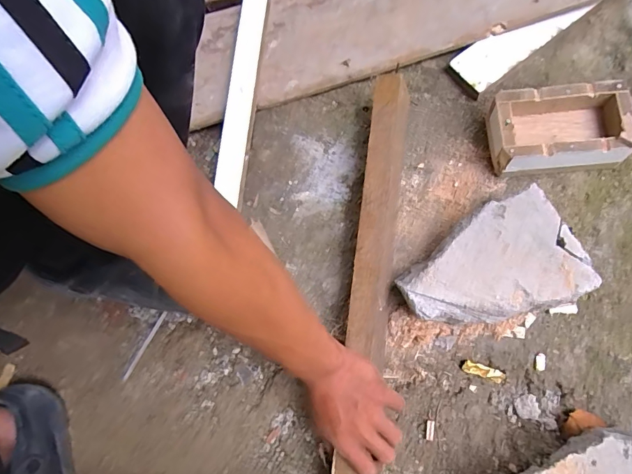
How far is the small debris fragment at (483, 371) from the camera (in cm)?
51.2
